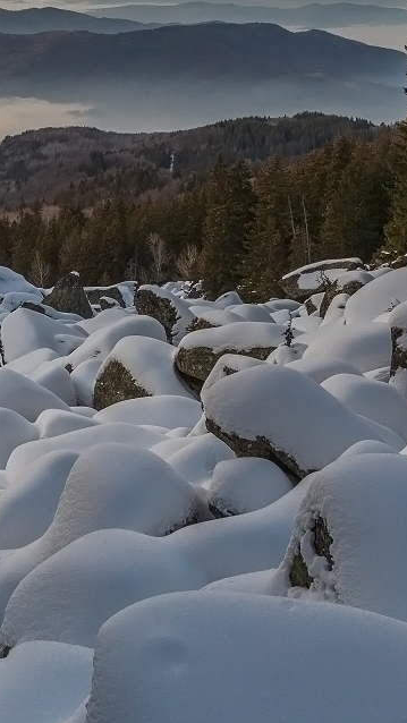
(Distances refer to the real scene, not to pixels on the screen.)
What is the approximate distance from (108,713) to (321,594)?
1.49 metres

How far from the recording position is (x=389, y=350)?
43.9 ft

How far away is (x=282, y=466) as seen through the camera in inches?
328

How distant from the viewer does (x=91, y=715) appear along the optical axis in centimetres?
344

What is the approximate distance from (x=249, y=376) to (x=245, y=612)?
5.03 metres

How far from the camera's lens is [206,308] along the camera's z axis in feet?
78.0

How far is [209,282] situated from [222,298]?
40.2 m

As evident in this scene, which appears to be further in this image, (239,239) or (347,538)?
(239,239)

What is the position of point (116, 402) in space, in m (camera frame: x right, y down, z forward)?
(-1.15, 0.54, 13.93)

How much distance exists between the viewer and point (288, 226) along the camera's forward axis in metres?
73.7

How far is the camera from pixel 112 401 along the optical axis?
554 inches

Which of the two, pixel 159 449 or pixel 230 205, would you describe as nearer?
pixel 159 449

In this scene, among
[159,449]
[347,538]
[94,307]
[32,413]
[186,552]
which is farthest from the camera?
[94,307]

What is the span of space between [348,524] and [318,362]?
7.16m

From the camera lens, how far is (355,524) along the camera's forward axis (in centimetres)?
471

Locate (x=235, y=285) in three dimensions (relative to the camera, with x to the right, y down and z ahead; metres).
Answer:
(2.12, -5.11, 69.93)

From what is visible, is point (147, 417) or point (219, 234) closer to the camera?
point (147, 417)

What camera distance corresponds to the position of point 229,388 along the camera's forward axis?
28.2ft

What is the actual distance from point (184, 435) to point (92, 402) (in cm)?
406

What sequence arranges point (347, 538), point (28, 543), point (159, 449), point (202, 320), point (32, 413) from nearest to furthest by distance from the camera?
point (347, 538), point (28, 543), point (159, 449), point (32, 413), point (202, 320)

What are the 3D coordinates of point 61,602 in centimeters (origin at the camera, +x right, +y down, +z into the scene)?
(-72, 121, 543)

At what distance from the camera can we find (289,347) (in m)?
14.0

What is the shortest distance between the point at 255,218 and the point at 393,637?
70185mm
